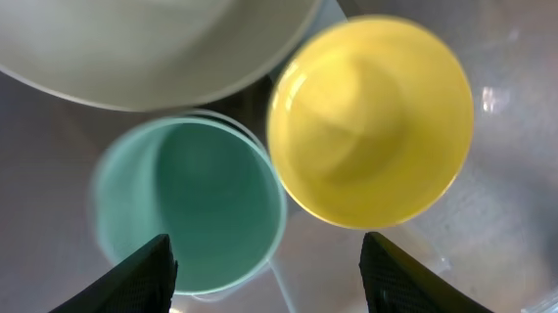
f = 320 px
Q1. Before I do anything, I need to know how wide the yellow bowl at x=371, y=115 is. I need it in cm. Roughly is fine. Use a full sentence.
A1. From the image, the width of the yellow bowl at x=371, y=115 is estimated at 12cm.

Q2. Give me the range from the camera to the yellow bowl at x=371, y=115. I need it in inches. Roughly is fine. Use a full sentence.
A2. Relative to the camera, the yellow bowl at x=371, y=115 sits at a depth of 9in.

